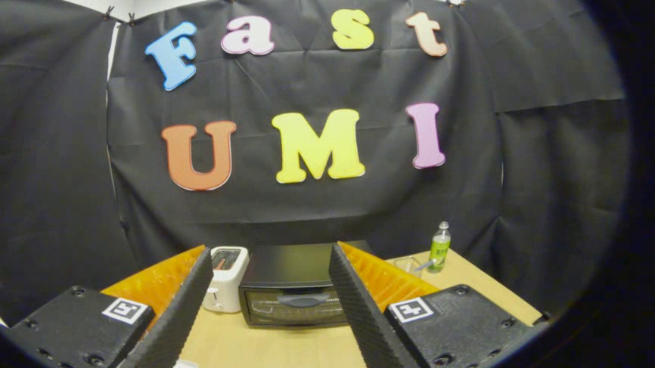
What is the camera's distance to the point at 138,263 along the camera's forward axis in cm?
87.1

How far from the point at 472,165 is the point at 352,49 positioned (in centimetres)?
86.8

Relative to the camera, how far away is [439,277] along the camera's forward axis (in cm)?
74.7

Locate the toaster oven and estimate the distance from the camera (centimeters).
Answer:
(293,294), 51.4 centimeters

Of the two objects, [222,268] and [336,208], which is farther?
[336,208]

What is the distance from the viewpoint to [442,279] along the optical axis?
0.729 m

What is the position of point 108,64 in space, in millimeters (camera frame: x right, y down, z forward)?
(-1044, -652, 674)

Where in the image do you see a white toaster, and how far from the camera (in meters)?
[224, 275], 0.564 meters

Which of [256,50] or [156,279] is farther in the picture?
[256,50]

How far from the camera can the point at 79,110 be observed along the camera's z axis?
562 mm

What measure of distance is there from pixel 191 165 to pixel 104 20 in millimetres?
1059

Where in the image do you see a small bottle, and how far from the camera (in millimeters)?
[439, 246], 775 millimeters

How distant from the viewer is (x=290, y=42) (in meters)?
0.889

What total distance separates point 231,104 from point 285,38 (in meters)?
0.427

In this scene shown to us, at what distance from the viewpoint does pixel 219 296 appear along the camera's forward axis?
1.863ft

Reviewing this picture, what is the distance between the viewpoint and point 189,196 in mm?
897

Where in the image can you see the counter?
[274, 361]

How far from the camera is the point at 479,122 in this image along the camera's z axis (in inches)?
41.65

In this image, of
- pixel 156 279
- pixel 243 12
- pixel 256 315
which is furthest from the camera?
pixel 243 12

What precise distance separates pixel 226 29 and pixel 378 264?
3.954 feet

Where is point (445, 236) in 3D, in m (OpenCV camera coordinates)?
(0.433, 0.226, 0.779)
